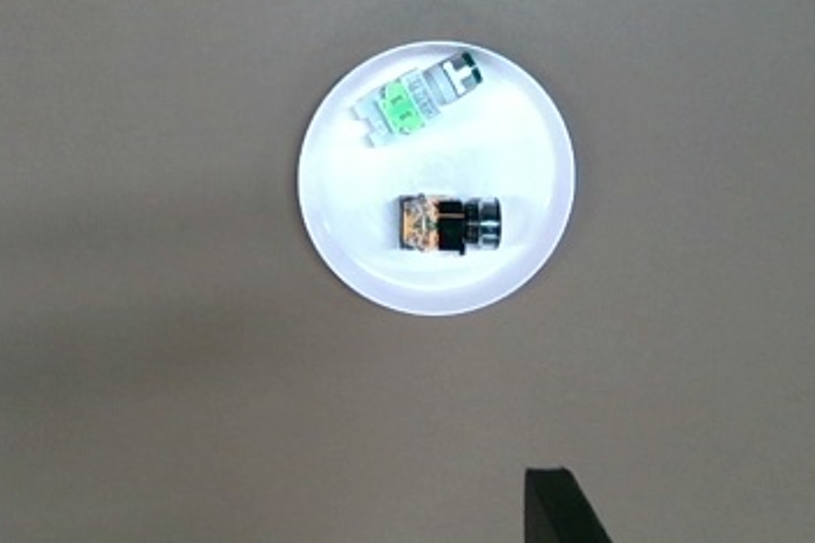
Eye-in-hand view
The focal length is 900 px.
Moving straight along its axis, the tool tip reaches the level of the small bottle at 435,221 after 425 mm.
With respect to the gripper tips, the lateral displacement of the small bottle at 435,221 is 91 mm to the right.
